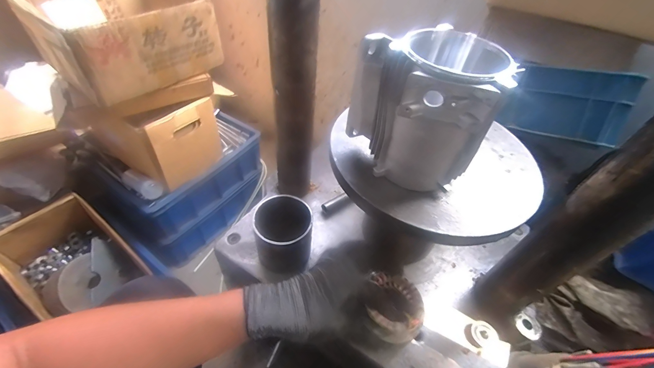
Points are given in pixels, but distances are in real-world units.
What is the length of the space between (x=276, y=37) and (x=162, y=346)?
14.53 inches

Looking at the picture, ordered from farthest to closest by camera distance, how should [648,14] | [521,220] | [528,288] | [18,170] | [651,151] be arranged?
[18,170] → [648,14] → [528,288] → [521,220] → [651,151]

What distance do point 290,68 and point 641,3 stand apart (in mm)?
544

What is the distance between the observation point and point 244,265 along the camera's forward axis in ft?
1.528

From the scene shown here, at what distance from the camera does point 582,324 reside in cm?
50.0

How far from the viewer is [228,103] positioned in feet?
4.185

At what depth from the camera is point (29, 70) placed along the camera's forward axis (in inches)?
40.91

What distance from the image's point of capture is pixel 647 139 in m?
0.240

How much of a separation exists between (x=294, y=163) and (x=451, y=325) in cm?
34.8

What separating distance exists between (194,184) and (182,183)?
38 millimetres

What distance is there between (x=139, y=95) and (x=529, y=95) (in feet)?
2.364

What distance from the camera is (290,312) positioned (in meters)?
0.315

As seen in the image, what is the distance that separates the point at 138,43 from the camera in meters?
0.506

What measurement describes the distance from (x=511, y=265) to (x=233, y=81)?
119.4 cm

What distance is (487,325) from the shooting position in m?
0.421

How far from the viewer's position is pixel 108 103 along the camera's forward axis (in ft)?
1.758

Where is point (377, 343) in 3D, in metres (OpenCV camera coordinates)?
(0.066, 0.209, 0.385)

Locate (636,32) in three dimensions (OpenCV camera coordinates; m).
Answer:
(0.489, -0.240, 0.463)

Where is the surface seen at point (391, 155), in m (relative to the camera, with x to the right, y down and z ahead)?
(0.070, -0.031, 0.318)

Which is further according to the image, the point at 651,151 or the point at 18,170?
the point at 18,170

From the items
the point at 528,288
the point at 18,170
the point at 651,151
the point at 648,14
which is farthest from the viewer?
the point at 18,170

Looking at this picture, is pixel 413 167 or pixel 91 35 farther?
pixel 91 35
